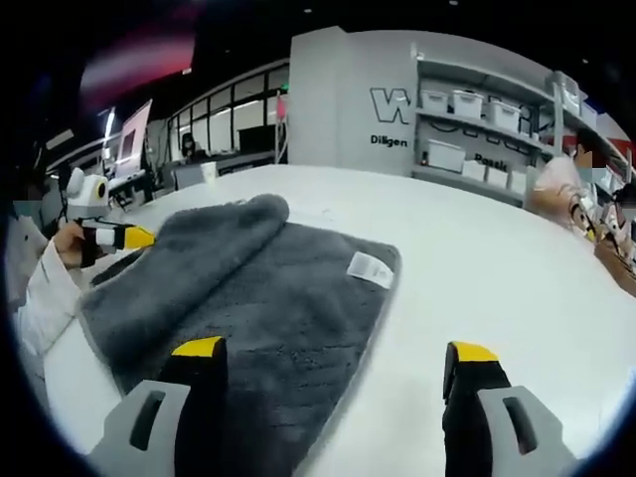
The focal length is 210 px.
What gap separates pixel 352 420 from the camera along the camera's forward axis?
9.9 cm

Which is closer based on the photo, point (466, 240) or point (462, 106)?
point (466, 240)

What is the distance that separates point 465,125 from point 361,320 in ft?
8.381

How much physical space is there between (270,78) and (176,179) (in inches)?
96.47

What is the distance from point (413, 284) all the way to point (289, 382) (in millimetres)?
166

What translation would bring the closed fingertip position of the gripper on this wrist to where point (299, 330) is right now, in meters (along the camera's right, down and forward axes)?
(-0.036, 0.012, 0.033)

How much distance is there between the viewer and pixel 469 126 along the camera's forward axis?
165.0 centimetres

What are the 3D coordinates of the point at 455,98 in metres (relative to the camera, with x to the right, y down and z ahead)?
(1.092, -1.290, 1.237)

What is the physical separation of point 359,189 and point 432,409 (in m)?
0.579

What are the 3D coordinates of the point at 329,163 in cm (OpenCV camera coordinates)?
(-0.2, -110.1, 260.7)

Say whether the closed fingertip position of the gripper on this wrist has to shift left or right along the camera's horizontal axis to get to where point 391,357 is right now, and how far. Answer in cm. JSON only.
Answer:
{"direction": "right", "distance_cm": 3.6}

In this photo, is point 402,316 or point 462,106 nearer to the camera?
point 402,316

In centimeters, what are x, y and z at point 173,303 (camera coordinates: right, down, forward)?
(-14.7, 5.3, 15.3)

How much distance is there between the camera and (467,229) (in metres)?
0.374

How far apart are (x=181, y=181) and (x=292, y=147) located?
165.4 cm

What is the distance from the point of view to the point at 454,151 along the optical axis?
1.648 meters

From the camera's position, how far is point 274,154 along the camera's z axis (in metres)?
2.659

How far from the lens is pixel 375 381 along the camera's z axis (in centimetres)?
12.5

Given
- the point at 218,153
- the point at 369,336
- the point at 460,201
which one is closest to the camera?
the point at 369,336

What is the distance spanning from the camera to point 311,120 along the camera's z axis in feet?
7.864

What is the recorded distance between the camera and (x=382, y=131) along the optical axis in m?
2.230

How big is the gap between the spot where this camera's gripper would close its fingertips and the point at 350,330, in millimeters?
37

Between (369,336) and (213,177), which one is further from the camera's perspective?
(213,177)

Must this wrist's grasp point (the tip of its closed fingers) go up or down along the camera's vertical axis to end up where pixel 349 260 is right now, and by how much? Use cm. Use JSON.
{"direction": "up", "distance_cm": 3.9}

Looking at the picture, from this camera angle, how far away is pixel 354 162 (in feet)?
8.297

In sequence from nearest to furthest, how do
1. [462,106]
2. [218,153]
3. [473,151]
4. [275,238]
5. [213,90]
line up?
[275,238] < [462,106] < [473,151] < [218,153] < [213,90]

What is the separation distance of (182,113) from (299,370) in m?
7.052
